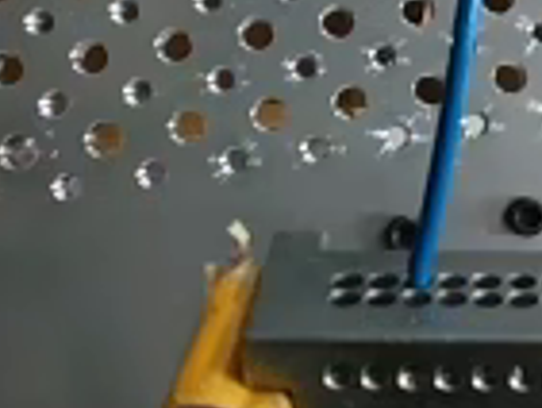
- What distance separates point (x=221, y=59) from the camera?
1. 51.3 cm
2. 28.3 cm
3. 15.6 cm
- 2
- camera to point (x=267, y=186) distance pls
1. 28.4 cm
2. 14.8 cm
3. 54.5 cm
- 1
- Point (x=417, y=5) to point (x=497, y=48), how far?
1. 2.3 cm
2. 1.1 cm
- 1
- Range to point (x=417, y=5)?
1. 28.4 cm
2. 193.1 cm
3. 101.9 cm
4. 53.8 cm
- 1
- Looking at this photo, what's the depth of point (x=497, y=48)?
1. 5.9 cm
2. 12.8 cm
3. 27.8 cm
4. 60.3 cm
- 3
